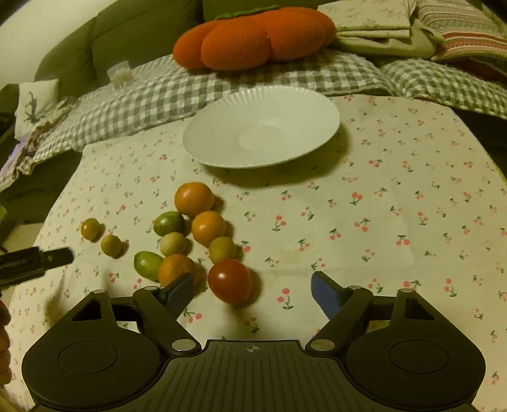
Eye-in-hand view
distance camera to the white plate - 33.3 cm
the red tomato_width - 3.8 cm
the red tomato distance from viewpoint - 17.4 cm
